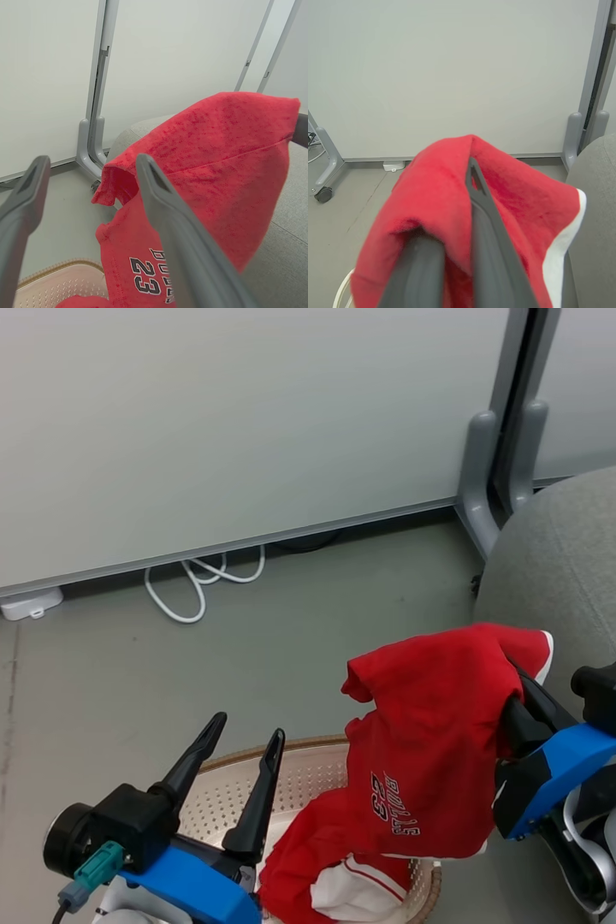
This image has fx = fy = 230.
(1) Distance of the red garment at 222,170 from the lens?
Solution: about 7.6 inches
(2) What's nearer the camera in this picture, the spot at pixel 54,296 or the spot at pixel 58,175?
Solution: the spot at pixel 54,296
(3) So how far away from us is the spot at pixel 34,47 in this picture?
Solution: about 22.3 inches
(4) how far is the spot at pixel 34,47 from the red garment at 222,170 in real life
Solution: about 24.1 inches
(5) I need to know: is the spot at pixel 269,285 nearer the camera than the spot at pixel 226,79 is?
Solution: yes
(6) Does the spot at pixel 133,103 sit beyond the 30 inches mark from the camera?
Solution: yes
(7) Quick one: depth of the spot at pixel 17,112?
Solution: about 24.1 inches
